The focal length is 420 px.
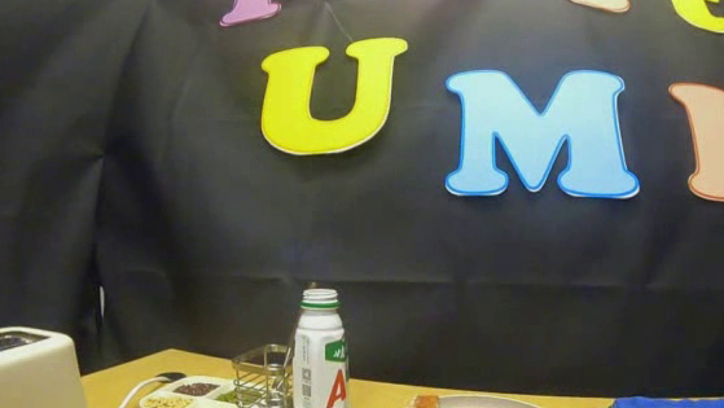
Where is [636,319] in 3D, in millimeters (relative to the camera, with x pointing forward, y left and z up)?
(626, -496, -212)

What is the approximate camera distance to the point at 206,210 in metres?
0.890

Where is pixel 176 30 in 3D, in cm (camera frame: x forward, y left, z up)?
(108.4, 54.8, 63.1)

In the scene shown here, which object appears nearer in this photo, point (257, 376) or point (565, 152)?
point (257, 376)

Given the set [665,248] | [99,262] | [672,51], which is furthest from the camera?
[99,262]

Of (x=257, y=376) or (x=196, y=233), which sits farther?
(x=196, y=233)

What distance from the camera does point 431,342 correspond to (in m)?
0.720

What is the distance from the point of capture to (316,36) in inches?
37.93

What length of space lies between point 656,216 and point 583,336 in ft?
0.971

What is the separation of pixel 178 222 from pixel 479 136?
666 mm

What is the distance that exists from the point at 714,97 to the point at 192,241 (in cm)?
119.2

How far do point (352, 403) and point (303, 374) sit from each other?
19.2 cm

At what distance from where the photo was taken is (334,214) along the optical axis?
32.58 inches

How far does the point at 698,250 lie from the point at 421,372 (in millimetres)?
604

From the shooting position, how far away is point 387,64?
0.892 metres

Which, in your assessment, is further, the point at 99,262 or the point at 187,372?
the point at 99,262

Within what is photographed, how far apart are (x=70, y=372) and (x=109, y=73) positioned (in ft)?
3.493

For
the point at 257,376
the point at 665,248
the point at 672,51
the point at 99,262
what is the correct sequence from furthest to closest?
the point at 99,262
the point at 672,51
the point at 665,248
the point at 257,376

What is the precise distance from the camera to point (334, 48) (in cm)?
94.0

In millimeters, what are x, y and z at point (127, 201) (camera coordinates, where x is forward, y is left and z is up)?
(963, 587, 45)

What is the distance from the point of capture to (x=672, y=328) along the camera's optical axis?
599 millimetres

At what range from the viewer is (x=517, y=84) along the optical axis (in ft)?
2.611

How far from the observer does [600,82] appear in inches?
29.47
